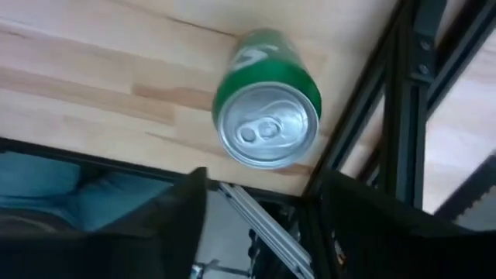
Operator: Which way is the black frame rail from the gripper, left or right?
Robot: right
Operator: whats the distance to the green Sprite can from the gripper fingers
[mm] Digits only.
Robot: 36
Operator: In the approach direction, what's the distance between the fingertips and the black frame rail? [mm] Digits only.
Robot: 90
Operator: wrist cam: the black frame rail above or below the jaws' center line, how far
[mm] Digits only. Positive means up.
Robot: +15
